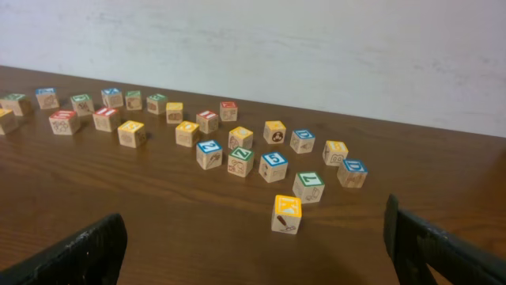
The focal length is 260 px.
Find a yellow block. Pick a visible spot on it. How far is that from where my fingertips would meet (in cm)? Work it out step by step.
Where the fingertips would meet: at (249, 235), depth ≈ 9.5 cm
Yellow block: at (288, 208), depth ≈ 28.9 cm
Ahead = object depth - fingertip depth = 28.9 - 9.5 = 19.4 cm
Right of the fingertips ≈ 4.4 cm
Down from the fingertips ≈ 4.1 cm
Distance = sqrt(ahead^2 + right^2 + down^2) = sqrt(19.4^2 + 4.4^2 + 4.1^2) = 20.3 cm
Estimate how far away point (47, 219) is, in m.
0.281
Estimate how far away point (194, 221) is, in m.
0.299
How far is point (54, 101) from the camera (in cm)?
48.5
